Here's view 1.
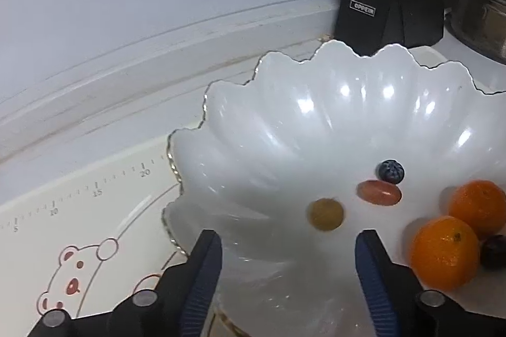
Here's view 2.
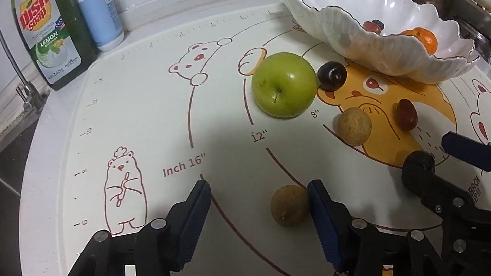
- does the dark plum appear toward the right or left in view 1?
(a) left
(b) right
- b
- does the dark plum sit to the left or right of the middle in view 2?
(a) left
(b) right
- b
